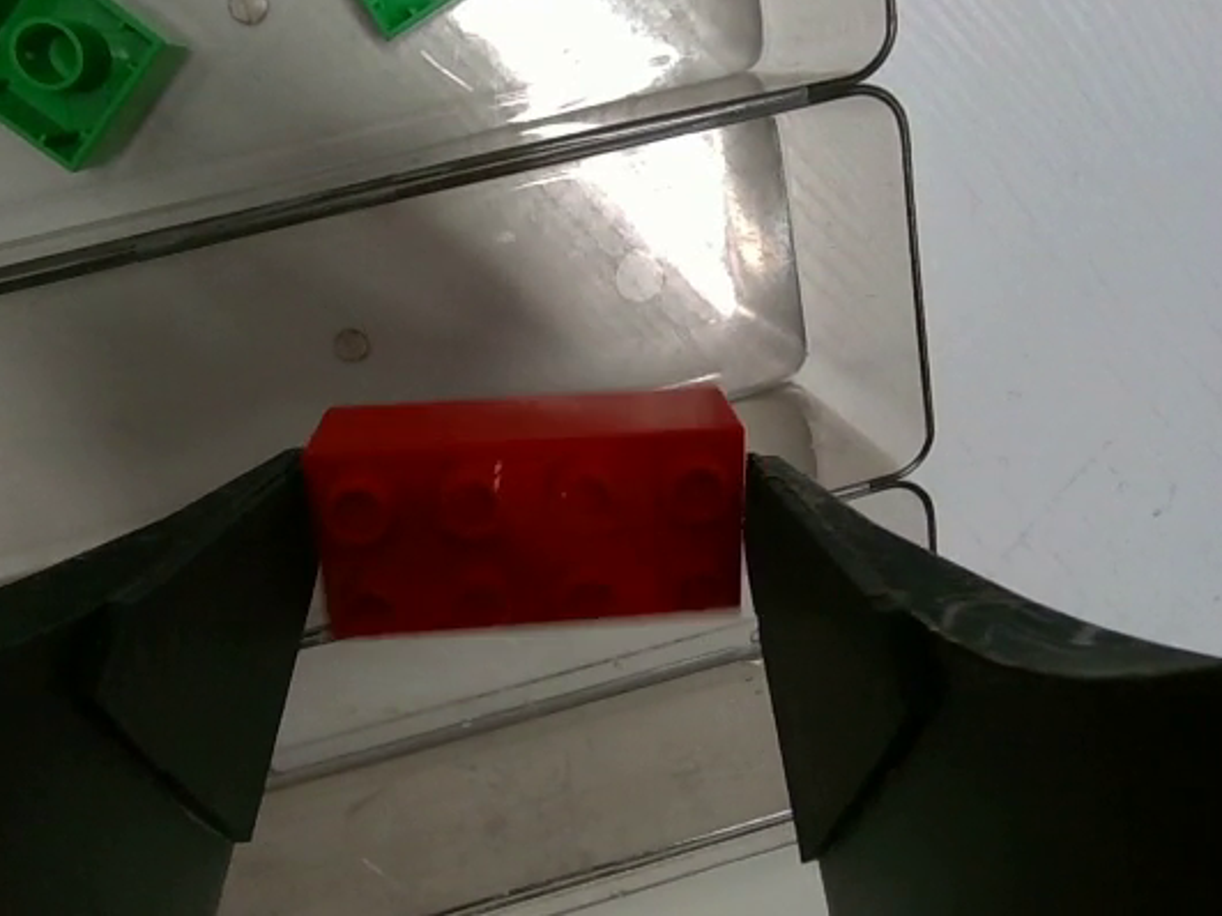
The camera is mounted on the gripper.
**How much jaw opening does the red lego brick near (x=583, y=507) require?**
About 3.5 cm

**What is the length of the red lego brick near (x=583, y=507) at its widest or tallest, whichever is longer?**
About 6.4 cm

